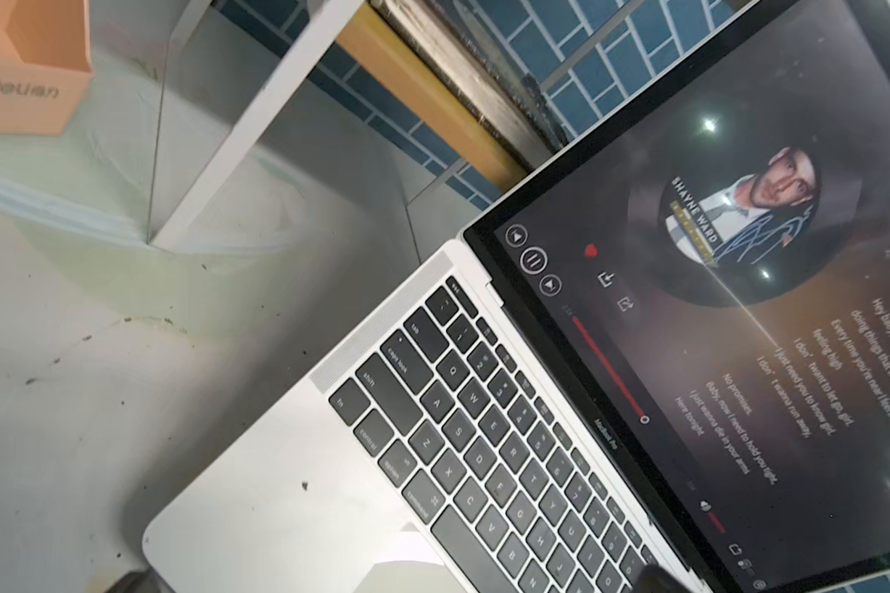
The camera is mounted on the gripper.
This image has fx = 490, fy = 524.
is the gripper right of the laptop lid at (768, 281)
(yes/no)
no
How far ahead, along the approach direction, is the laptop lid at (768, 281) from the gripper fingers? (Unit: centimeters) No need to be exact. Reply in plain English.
Along where the gripper points, the separation between its tips and the laptop lid at (768, 281) is 17 cm.
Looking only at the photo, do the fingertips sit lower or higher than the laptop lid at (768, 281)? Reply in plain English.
The fingertips are lower in the photo.
